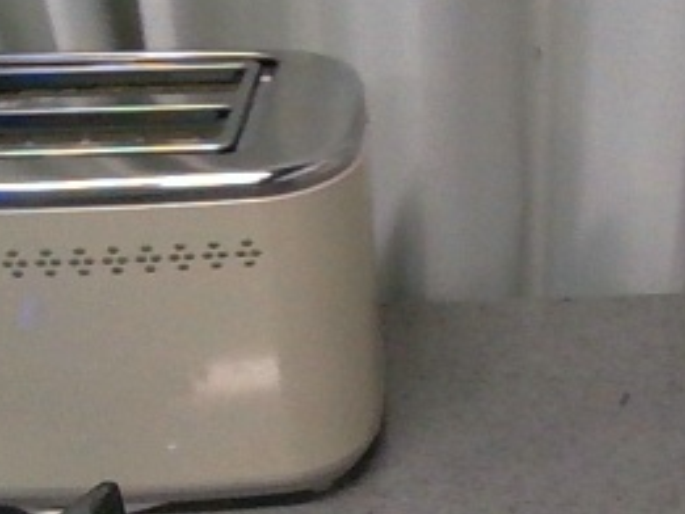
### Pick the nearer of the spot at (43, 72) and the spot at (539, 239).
The spot at (43, 72).

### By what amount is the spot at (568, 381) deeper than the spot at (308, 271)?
0.142 m.

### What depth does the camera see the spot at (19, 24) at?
0.627 m.

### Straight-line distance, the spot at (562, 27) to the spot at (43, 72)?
0.301 m.

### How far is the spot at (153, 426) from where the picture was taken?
0.479 m.

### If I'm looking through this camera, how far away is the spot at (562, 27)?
0.629 m.

